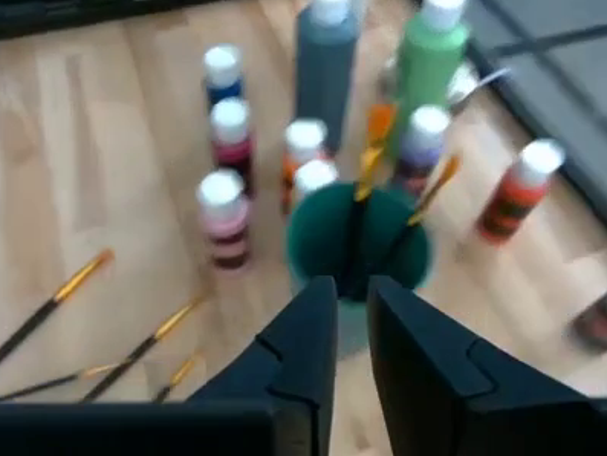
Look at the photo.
How far is the surface at (396, 348) from me, looking through this camera? No need to be exact.
~9 centimetres.
How far is the surface at (178, 149) from me, looking through this camera? No need to be exact.
~47 centimetres.
How far is the surface at (78, 413) from me, looking through this camera? No need to be exact.
~3 centimetres.
How far is the surface at (165, 294) from me, looking through this camera? No need to be exact.
~39 centimetres.
